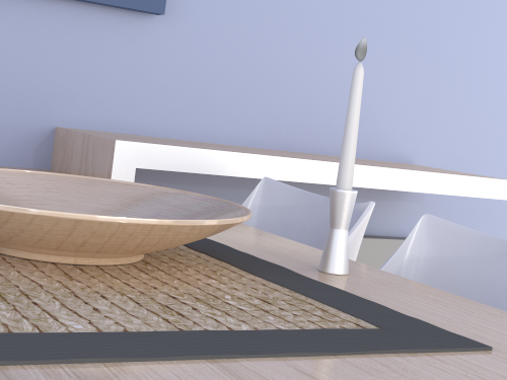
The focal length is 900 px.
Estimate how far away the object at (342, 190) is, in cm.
132.1
